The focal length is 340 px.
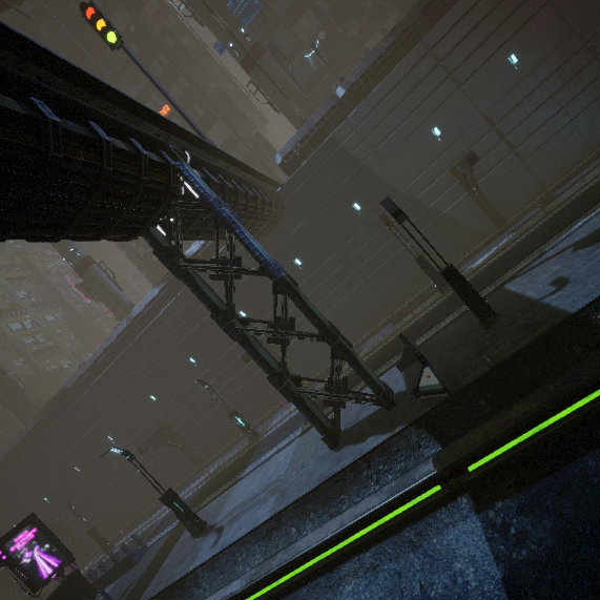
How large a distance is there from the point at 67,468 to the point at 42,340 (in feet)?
109

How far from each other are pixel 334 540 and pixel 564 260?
37.9ft

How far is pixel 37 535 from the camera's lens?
18.0 metres

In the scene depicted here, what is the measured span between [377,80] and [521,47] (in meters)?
8.30

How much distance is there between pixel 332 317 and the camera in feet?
81.3

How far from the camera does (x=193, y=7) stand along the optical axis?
27294 millimetres

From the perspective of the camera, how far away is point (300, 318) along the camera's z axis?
25418 millimetres

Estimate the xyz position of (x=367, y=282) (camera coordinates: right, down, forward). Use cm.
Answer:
(491, -127, 2421)

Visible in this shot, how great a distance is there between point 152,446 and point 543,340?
27925mm

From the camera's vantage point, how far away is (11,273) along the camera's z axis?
62.4 metres

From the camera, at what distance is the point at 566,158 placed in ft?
66.0

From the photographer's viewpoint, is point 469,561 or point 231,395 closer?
point 469,561

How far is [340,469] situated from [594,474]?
6.64 m

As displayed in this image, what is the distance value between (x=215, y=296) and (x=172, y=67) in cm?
3413

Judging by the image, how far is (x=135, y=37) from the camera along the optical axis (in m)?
35.4

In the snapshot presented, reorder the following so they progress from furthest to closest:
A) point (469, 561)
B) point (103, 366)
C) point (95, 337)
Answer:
point (95, 337) > point (103, 366) > point (469, 561)

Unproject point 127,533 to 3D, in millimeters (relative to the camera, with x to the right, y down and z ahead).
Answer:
(-14777, 20102, 28865)

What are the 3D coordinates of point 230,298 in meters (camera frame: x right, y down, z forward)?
(-2.60, -0.03, 12.85)

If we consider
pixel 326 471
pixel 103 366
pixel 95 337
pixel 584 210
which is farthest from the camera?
pixel 95 337

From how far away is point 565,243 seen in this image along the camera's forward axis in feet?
40.0

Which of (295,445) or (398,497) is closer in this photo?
(398,497)

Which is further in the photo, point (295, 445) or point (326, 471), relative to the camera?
point (295, 445)

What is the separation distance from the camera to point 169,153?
11.4 metres
